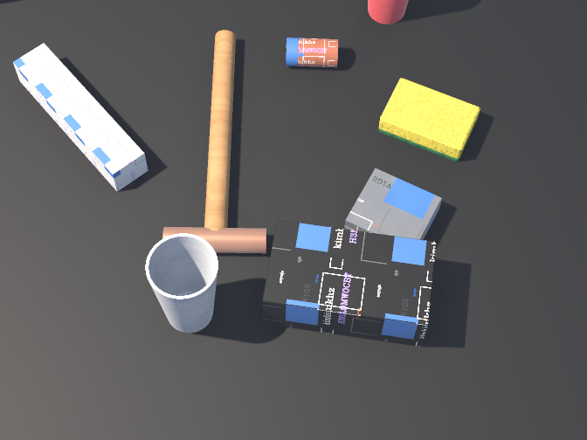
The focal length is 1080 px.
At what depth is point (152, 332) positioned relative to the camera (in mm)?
1125

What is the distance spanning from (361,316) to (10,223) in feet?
1.324

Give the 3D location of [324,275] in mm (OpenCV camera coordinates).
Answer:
(31, 56, 1093)

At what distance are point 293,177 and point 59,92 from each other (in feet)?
0.923

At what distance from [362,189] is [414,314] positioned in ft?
0.558

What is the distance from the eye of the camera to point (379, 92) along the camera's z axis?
4.171ft

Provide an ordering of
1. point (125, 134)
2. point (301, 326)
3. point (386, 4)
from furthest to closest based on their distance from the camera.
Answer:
point (386, 4) → point (125, 134) → point (301, 326)

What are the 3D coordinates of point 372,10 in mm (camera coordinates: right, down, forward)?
(96, -255, 1307)

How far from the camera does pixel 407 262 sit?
1.101 m

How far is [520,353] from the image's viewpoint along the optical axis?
112.0 cm

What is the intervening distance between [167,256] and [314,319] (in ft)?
0.533

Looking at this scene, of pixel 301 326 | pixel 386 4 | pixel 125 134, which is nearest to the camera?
pixel 301 326

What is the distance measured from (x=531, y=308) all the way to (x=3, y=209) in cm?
58.5

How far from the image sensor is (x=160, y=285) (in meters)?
1.089

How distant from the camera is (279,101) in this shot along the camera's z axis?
49.75 inches

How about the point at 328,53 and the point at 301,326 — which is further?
the point at 328,53

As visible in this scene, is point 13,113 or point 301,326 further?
point 13,113

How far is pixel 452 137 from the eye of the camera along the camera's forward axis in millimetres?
1210

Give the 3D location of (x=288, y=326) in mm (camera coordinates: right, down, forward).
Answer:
(-5, 111, 1125)

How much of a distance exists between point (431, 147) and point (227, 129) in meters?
0.233

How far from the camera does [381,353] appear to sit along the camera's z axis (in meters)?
1.117

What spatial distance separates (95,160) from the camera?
1195 millimetres
